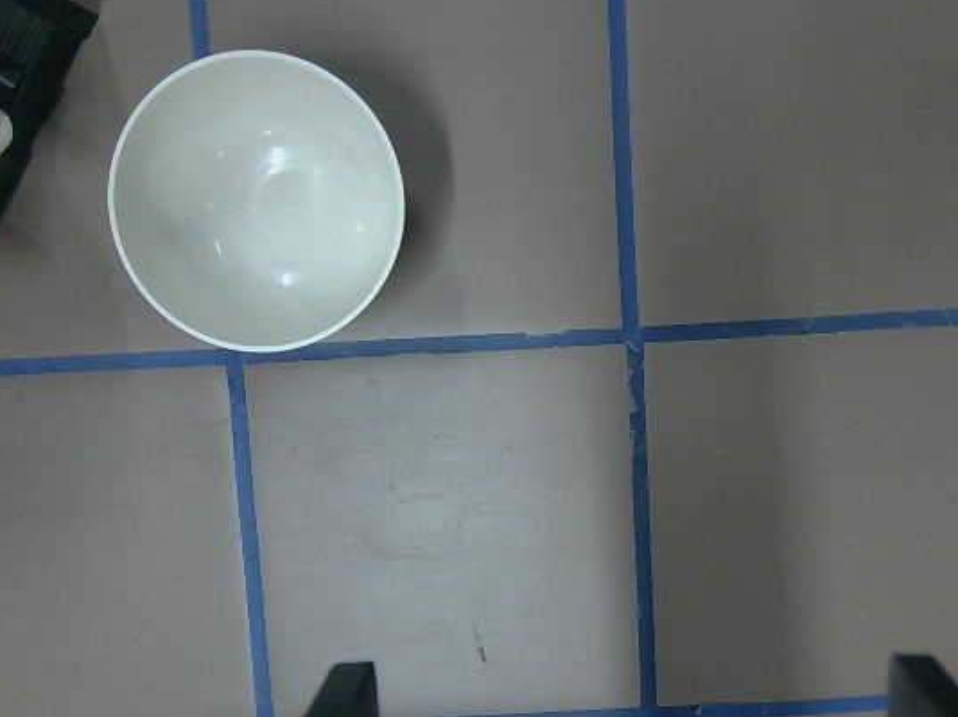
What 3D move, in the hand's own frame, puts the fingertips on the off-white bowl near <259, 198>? Left 19.2 centimetres / up 12.5 centimetres / forward 34.0 centimetres
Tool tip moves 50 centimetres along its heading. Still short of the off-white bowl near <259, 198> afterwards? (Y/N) N
